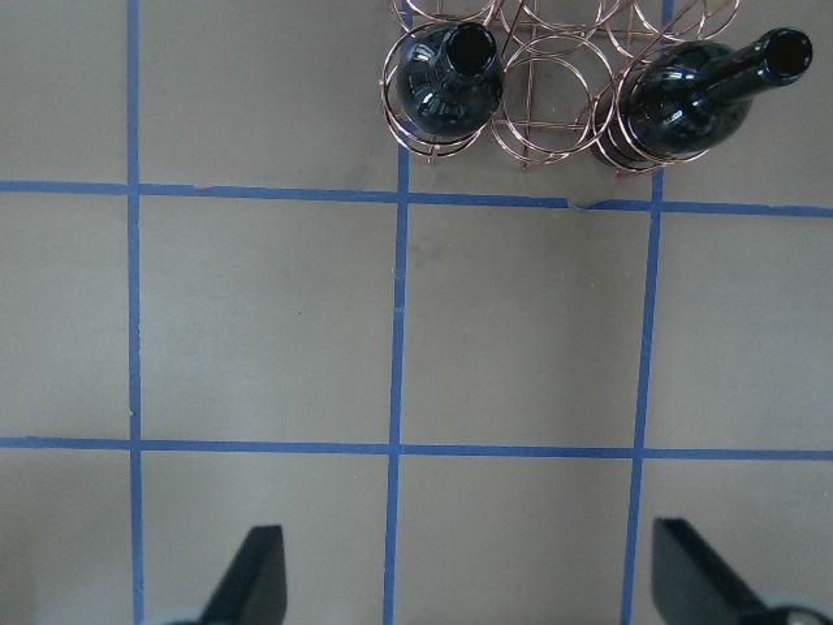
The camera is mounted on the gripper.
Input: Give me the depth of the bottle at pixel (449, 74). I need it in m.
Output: About 0.309 m.
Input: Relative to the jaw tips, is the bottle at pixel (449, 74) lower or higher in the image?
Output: In the image, the bottle at pixel (449, 74) appears higher than the jaw tips.
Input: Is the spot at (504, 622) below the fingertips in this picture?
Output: Yes.
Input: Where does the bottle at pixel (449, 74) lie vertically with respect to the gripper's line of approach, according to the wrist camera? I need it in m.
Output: A correction of 0.166 m up.
